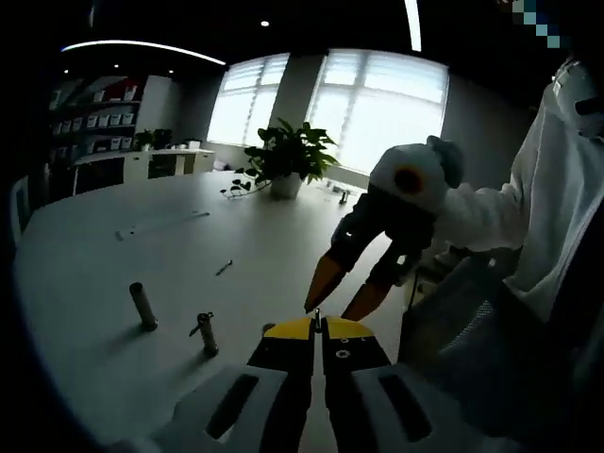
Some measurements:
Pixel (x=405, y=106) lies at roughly 196.0 cm from the camera.
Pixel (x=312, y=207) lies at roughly 86.9 cm from the camera.
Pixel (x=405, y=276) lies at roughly 15.6 cm from the camera.
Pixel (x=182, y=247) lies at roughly 35.5 cm from the camera.
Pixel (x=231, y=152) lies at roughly 329.4 cm from the camera.
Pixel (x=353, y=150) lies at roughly 240.6 cm from the camera.
